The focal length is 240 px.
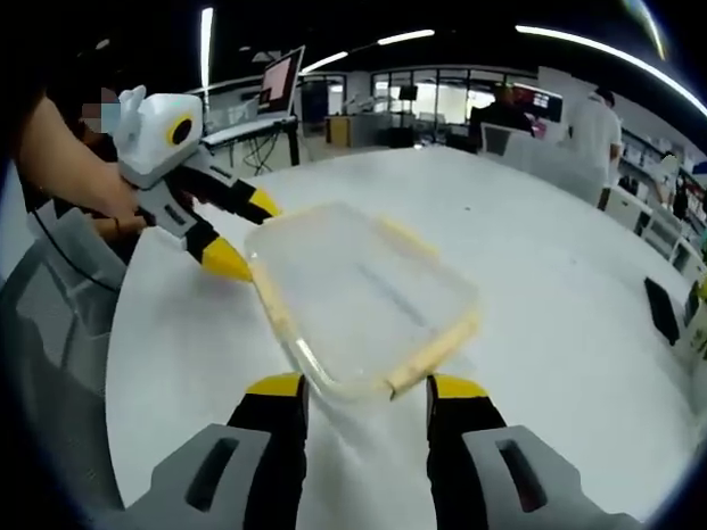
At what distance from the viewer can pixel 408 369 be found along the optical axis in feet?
0.330

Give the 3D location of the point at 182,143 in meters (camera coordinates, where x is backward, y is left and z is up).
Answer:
(-0.144, 0.142, 0.101)

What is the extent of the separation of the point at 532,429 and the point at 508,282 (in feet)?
0.553

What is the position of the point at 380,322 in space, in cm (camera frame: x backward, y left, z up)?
(-17.0, -2.0, -4.1)

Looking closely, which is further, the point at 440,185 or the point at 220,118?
the point at 220,118

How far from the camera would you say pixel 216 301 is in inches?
8.94

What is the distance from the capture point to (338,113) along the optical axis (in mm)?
4892

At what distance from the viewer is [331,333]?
170mm

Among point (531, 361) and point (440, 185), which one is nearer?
point (531, 361)

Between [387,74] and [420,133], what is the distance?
6.868 feet

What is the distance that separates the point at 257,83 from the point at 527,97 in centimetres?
564.2

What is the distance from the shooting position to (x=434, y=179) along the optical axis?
0.530 metres

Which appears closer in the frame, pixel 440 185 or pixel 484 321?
pixel 484 321

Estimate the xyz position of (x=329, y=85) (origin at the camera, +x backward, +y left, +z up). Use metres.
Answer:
(-4.675, 0.627, 4.371)

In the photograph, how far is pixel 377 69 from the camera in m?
4.687

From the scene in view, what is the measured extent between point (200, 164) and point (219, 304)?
0.144 meters

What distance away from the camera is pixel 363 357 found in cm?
14.8

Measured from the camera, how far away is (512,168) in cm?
73.9

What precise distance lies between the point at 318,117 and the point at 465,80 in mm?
3521

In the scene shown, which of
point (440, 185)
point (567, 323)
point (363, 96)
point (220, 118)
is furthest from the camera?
point (363, 96)

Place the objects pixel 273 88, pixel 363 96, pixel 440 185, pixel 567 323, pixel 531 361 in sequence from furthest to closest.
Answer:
pixel 363 96, pixel 273 88, pixel 440 185, pixel 567 323, pixel 531 361

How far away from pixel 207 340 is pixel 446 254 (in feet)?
0.920

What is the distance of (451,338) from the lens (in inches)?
4.34
